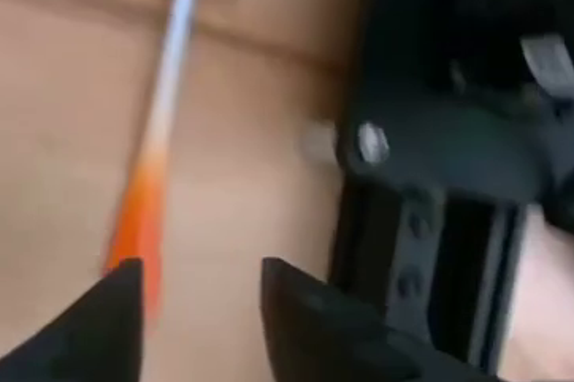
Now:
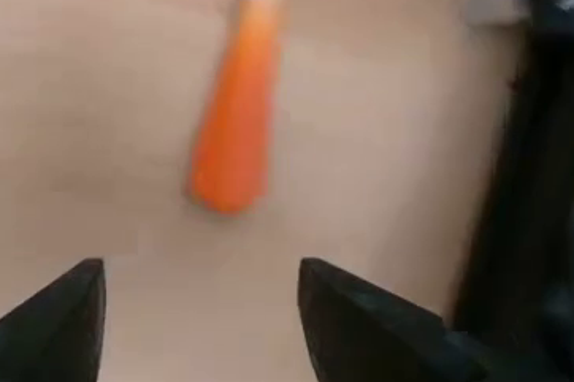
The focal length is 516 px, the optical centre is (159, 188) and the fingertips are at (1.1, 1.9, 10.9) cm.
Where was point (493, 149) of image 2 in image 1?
[330, 253]
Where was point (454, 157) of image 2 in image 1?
[301, 261]
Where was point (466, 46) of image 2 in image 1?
[305, 176]
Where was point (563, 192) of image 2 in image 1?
[379, 282]
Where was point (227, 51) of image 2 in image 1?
[126, 194]
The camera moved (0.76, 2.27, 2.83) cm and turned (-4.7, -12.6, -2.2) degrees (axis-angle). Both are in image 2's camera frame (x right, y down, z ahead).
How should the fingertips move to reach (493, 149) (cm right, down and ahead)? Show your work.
In image 1: (330, 253)
Lens distortion: small
Without the rotation = (330, 253) rotated by (4.7, 12.6, 2.2) degrees = (464, 224)
Disparity in y = 224 - 149 = 75 px
Pixels from centre = 224 - 188 = 36 px
Depth = (focal length * move down - pixels from centre * move ahead) / disparity = (516 * 2.27 - 36 * 2.83) / 75 = (1171.32 - 101.88) / 75 = 1069.44 / 75 = 14.3 cm
Right of the camera = (x - centre x) * depth / focal length = (493 - 159) * 14.3 / 516 = 9.3 cm
Down from the camera = (y - centre y) * depth / focal length = (149 - 188) * 14.3 / 516 = -1.1 cm
From the fingertips = (right, down, depth) - fingertips = (9.3, -1.1, 14.3) - (1.1, 1.9, 10.9) = (8.2, -3.0, 3.4) cm
Between the fingers? no
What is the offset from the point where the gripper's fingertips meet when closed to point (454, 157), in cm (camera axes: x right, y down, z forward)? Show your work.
In image 1: (301, 261)
Lens distortion: small
Without the rotation = (301, 261) rotated by (4.7, 12.6, 2.2) degrees = (429, 231)
Disparity in y = 231 - 157 = 74 px
Pixels from centre = 231 - 188 = 43 px
Depth = (focal length * move down - pixels from centre * move ahead) / disparity = (516 * 2.27 - 43 * 2.83) / 74 = (1171.32 - 121.69) / 74 = 1049.63 / 74 = 14.2 cm
Right of the camera = (x - centre x) * depth / focal length = (454 - 159) * 14.2 / 516 = 8.1 cm
Down from the camera = (y - centre y) * depth / focal length = (157 - 188) * 14.2 / 516 = -0.9 cm
From the fingertips = (right, down, depth) - fingertips = (8.1, -0.9, 14.2) - (1.1, 1.9, 10.9) = (7.0, -2.8, 3.3) cm
Between the fingers? no
